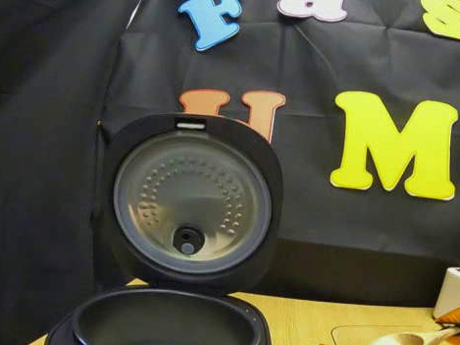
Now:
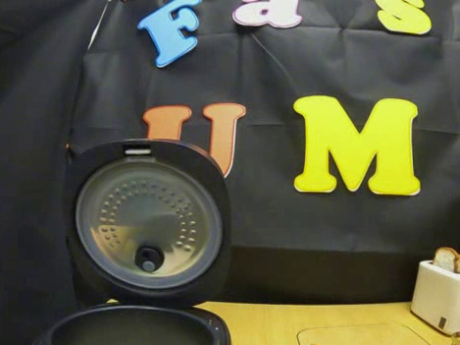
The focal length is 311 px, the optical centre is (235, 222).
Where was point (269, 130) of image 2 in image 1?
[308, 121]
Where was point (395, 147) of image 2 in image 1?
[433, 151]
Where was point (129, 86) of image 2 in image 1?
[167, 67]
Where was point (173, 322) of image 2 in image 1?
[209, 311]
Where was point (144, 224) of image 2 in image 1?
[187, 204]
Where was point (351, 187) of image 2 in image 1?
[387, 186]
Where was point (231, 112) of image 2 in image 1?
[271, 101]
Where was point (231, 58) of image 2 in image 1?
[274, 47]
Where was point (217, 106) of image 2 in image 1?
[256, 94]
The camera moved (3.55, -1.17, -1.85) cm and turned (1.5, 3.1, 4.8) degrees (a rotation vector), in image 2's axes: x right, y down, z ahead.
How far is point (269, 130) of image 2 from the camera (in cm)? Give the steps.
In image 1: (308, 121)
Lens distortion: too large to triangulate
Estimated depth ≈ 78.3 cm
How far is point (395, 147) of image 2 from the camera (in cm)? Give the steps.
In image 1: (433, 151)
Lens distortion: too large to triangulate
Estimated depth ≈ 68.6 cm
